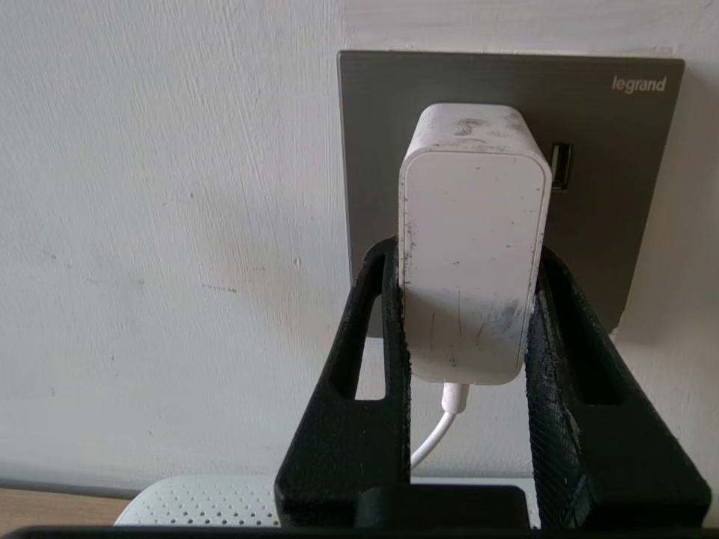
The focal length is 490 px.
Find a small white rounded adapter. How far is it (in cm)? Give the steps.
Location: (473, 239)
Edge pixels: (398, 240), (541, 247)
Size in pixels = sqrt((541 - 398)^2 + (247 - 240)^2) = 143 px
Physical size ≈ 3.1 cm
Depth = focal length * physical size / size in pixels = 490 * 3.1 / 143 = 10.6 cm
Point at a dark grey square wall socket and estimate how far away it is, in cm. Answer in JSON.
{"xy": [613, 187], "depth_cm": 14.2}
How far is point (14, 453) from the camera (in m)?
0.243
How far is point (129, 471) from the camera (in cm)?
23.8
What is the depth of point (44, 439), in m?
0.236
